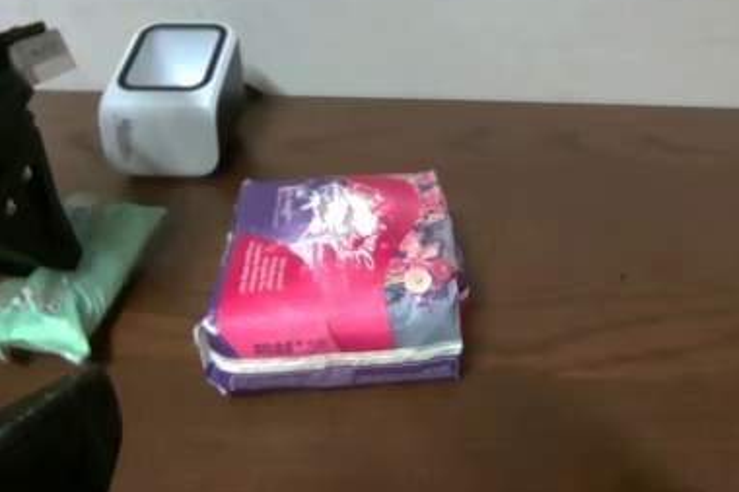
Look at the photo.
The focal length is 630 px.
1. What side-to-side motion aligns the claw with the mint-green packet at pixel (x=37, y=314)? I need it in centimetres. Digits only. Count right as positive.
-19.3
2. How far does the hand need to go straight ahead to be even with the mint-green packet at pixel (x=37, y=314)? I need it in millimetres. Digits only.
183
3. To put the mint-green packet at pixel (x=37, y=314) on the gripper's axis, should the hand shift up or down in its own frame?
down
